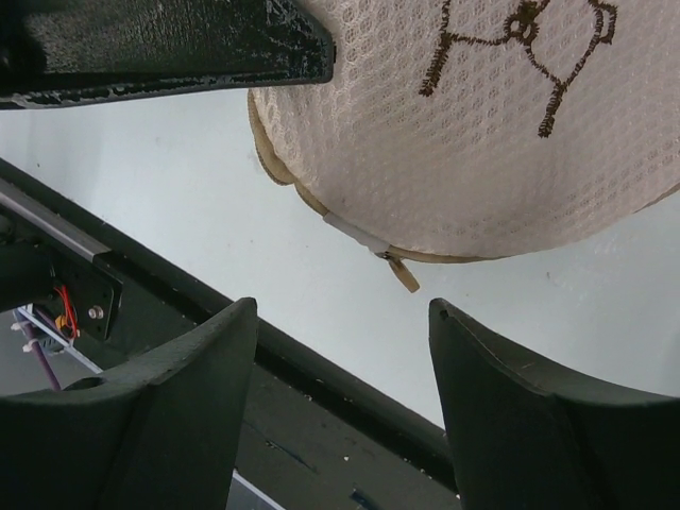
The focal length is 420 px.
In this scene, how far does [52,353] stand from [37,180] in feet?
0.65

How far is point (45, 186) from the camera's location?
0.42m

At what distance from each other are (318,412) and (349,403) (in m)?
0.03

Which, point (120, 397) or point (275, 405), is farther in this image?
point (275, 405)

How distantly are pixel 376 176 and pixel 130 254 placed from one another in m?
0.34

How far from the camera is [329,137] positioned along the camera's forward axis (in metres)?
0.12

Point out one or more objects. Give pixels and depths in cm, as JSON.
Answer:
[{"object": "bag", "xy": [468, 149], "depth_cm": 12.8}]

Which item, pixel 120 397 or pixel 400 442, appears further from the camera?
pixel 400 442

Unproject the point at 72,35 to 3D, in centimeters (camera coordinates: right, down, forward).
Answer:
(-6.3, -5.1, 9.4)

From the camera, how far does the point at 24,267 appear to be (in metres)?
0.39

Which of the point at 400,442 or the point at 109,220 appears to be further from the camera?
the point at 109,220

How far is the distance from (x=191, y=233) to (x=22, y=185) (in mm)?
226

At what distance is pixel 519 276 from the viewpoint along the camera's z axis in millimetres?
262

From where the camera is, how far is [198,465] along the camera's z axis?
90 mm

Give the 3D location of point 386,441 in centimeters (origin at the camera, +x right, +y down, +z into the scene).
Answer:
(3.3, 14.5, 32.8)

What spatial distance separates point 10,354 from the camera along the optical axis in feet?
1.65

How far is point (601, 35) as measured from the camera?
115 millimetres

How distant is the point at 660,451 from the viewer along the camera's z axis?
0.04 metres
